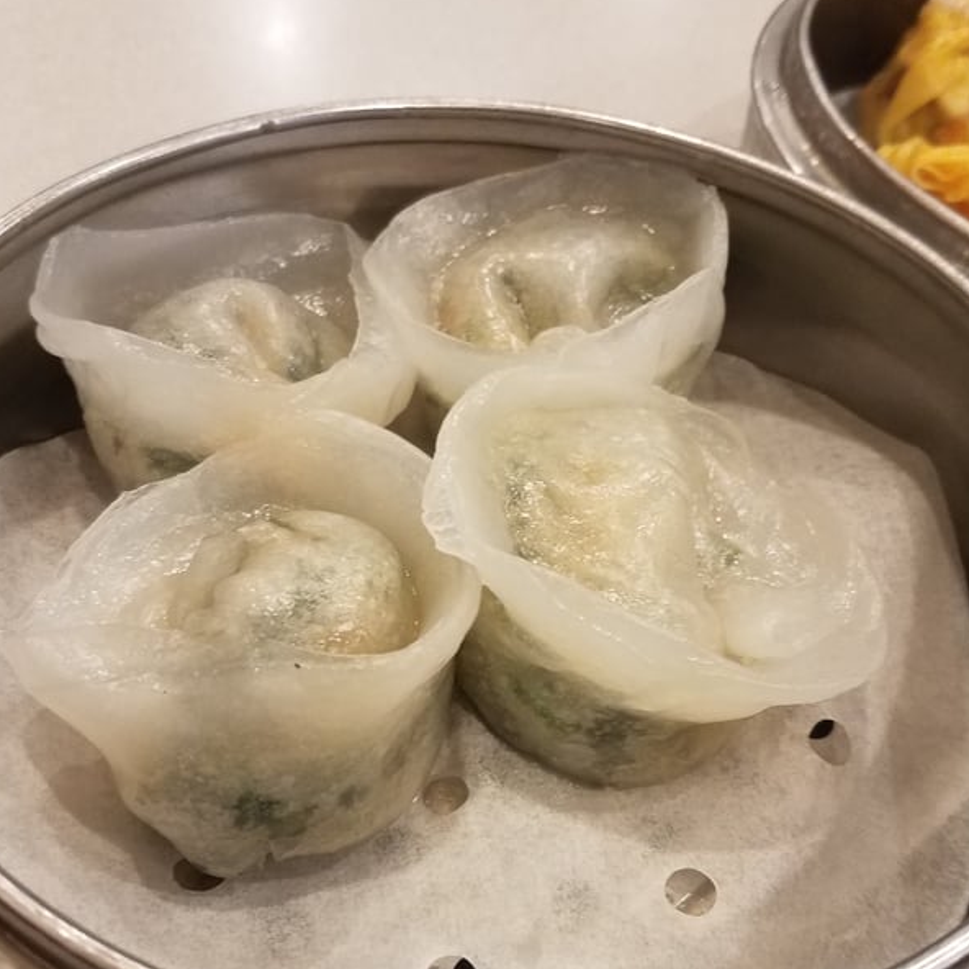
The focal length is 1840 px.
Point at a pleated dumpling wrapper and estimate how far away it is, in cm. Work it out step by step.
Position in the image: (261, 644)
Endpoints: (123, 797), (424, 457)
Apparent size = sqrt((424 - 123)^2 + (797 - 457)^2) = 454 px
Actual size ≈ 5.6 cm
Distance = focal length * actual size / apparent size = 1840 * 5.6 / 454 = 22.7 cm
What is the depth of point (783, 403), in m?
0.30
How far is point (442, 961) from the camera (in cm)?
22.7
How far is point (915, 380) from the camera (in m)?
0.28
